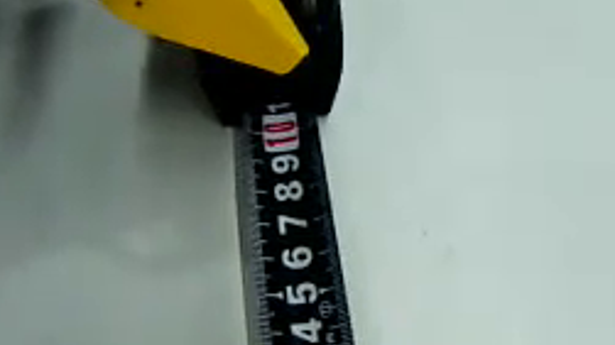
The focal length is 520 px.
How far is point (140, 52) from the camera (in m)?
0.18
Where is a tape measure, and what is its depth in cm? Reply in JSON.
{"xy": [297, 307], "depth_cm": 12.7}
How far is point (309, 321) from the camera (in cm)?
12.5
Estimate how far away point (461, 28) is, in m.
0.19
